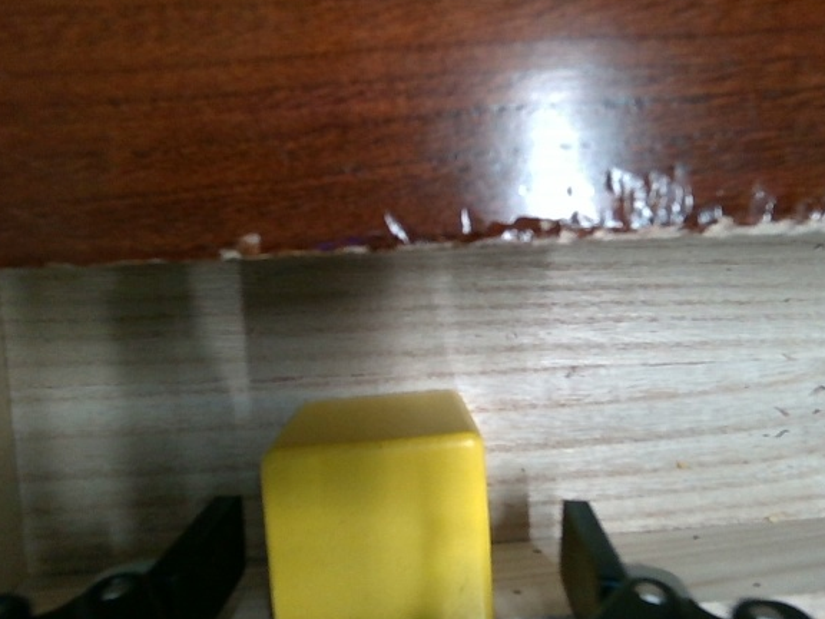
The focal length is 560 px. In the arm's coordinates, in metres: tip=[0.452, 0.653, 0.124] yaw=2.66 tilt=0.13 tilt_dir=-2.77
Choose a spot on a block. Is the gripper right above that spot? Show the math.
Block: at (375, 507)
Going straight down, the gripper lands at: (408, 515)
Gap right in the image ≈ -0.007 m
Gap up in the image ≈ 0.019 m
Image right, in the arm's axes = (cos(yaw), sin(yaw)) = (cos(2.66), sin(2.66)) = (-0.886, 0.463)
Image up, in the arm's axes = (-sin(yaw), cos(yaw)) = (-0.463, -0.886)
Move = gap right · image right + gap up · image up = -0.007 · (-0.886, 0.463) + 0.019 · (-0.463, -0.886) = (-0.003, -0.020) m
New position = tip + move = (0.452, 0.653) + (-0.003, -0.020) = (0.449, 0.633) m
Distance to move = √((-0.003)² + (-0.020)²) = 0.02022 m
Lined up (within 0.02 m)? 0.02022 ≥ 0.02, so no
